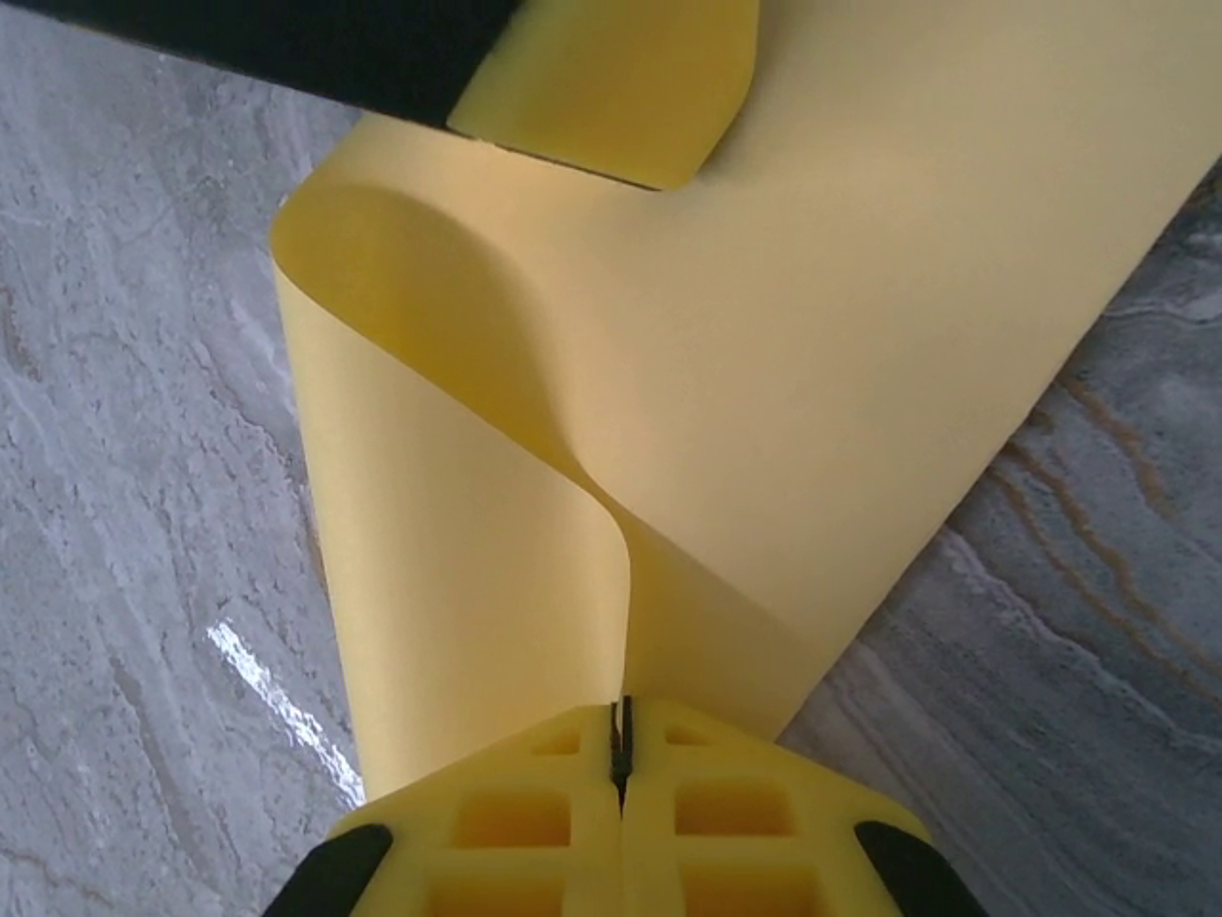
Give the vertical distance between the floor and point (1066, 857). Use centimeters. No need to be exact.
0 cm.

